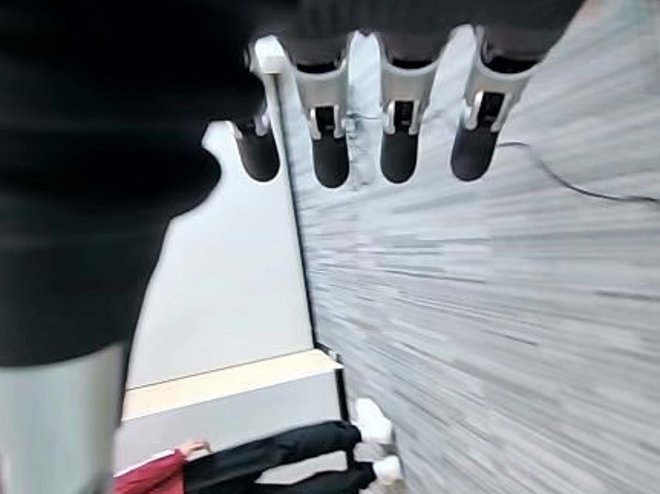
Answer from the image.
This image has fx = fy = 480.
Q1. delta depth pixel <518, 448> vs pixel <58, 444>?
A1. About 107.3 cm.

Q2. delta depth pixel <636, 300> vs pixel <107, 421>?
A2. About 72.4 cm.

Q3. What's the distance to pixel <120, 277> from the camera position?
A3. About 6.7 cm.

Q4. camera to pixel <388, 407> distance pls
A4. About 182.1 cm.

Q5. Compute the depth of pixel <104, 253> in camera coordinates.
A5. About 6.2 cm.

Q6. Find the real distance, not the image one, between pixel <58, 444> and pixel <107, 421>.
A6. About 0.9 cm.

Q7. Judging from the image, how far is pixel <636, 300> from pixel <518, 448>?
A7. About 52.5 cm.

